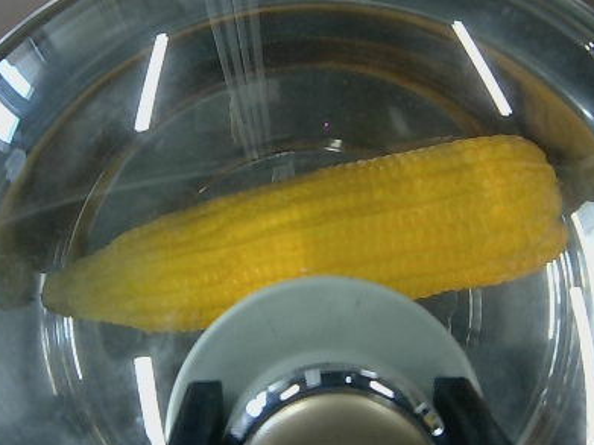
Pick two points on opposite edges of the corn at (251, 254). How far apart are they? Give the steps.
Physical size ≈ 17.6 cm
Edges: (43, 294), (560, 196)
Apparent size = √((560 − 43)² + (294 − 196)²) = 526 px
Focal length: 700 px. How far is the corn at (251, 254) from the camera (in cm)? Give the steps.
Distance = focal length × physical size / apparent size = 700 × 17.6 / 526 = 23.4 cm
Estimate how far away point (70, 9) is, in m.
0.200
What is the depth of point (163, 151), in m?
0.256
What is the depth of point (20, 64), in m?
0.204
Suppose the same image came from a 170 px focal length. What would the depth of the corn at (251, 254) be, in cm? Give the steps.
Distance = focal length × physical size / apparent size = 170 × 17.6 / 526 = 5.7 cm
